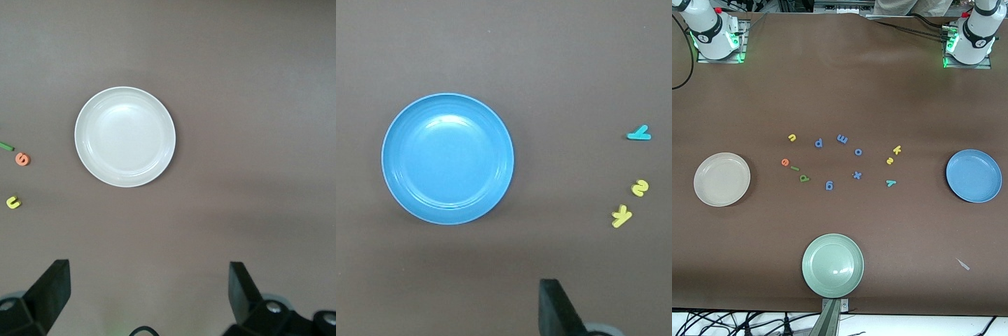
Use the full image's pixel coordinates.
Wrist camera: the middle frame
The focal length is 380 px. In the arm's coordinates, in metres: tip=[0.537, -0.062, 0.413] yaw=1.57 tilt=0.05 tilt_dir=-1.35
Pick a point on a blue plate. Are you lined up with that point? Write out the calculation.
Blue plate: pixel (447, 158)
Where the gripper would land: (461, 159)
Gap right in the picture ≈ -0.020 m
Gap up in the picture ≈ 0.002 m
Picture right, in the arm's axes = (cos(yaw), sin(yaw)) = (cos(1.57), sin(1.57)) = (0.001, 1.000)
Picture up, in the arm's axes = (-sin(yaw), cos(yaw)) = (-1.000, 0.001)
Move = gap right · picture right + gap up · picture up = -0.020 · (0.001, 1.000) + 0.002 · (-1.000, 0.001) = (-0.002, -0.020) m
Goal = tip + move = (0.537, -0.062) + (-0.002, -0.020) = (0.535, -0.082) m
Distance to move = √((-0.002)² + (-0.020)²) = 0.02010 m
Lined up (within 0.02 m)? 0.02010 ≥ 0.02, so no
